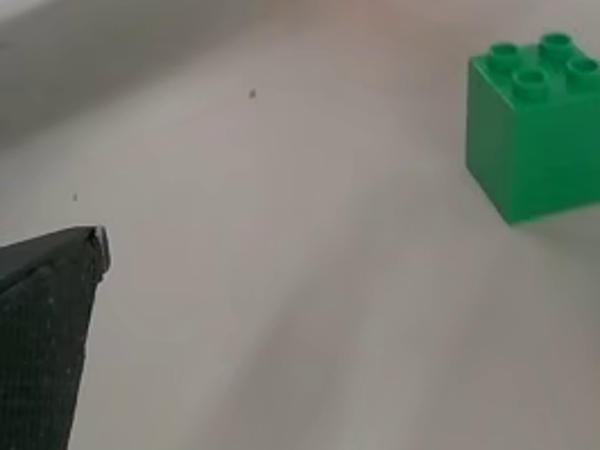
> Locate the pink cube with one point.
I don't see any pink cube in this image.
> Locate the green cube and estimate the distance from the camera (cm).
(542,127), 22.5cm
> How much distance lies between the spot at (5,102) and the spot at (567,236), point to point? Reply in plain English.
Looks like 19.9cm.
